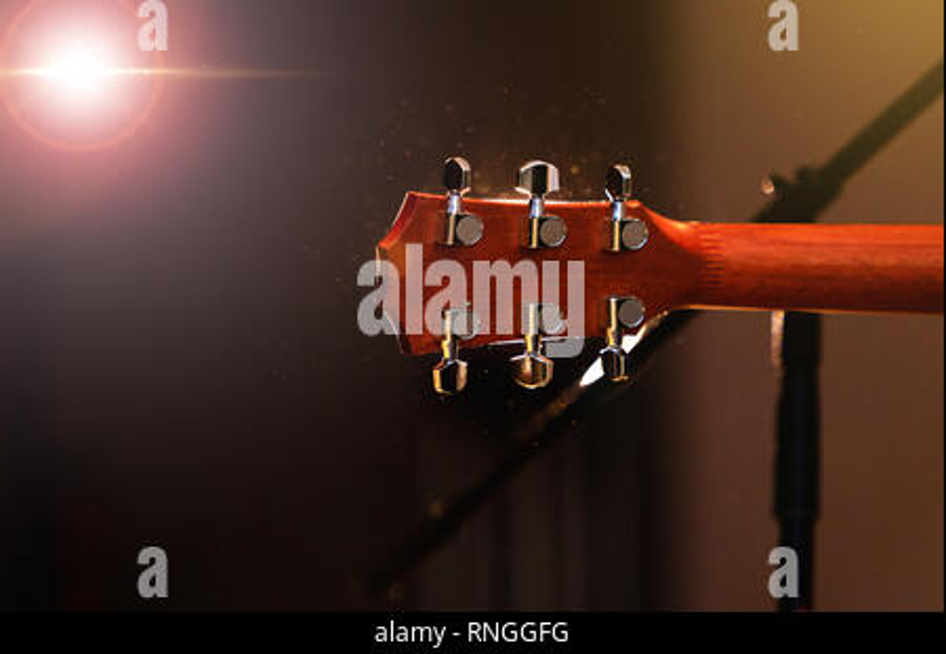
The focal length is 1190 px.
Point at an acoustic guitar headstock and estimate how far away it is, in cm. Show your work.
Pixel: (528, 272)
Edge pixels: (381, 280), (696, 259)
Span in the image = sqrt((696 - 381)**2 + (280 - 259)**2) = 316 px
Real span ~ 17.2 cm
Depth = focal length * real span / span in the image = 1190 * 17.2 / 316 = 64.8 cm
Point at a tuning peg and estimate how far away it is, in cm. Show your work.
Pixel: (455, 207)
Edge pixels: (455, 158), (463, 244)
Span in the image = sqrt((463 - 455)**2 + (244 - 158)**2) = 86 px
Real span ~ 4.6 cm
Depth = focal length * real span / span in the image = 1190 * 4.6 / 86 = 63.7 cm
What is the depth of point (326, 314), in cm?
75.7
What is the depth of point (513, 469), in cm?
78.5
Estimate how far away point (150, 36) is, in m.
0.739
